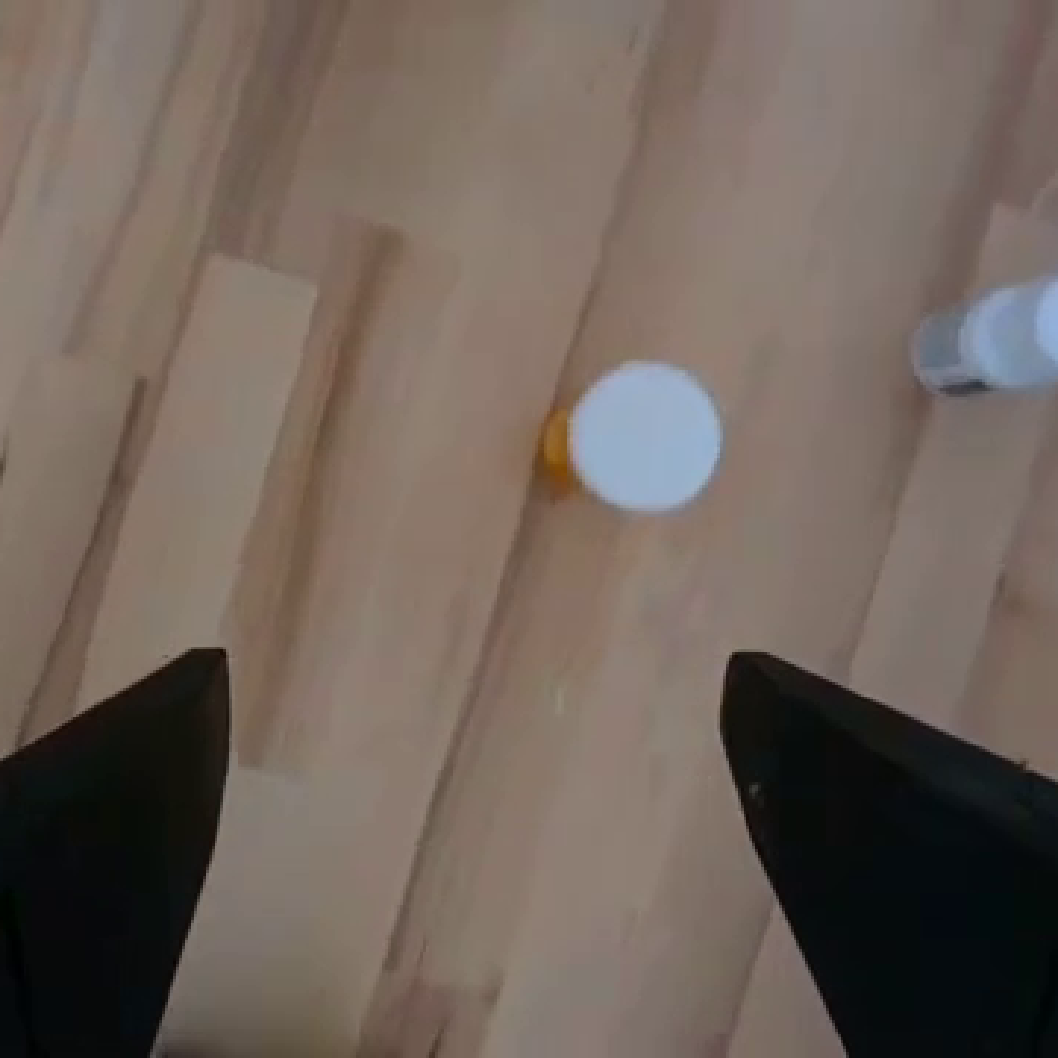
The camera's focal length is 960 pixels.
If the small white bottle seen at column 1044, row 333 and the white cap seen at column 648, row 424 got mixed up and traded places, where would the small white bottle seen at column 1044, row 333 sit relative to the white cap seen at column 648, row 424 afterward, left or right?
Left

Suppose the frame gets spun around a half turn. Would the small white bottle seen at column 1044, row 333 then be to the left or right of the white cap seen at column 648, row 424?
Left

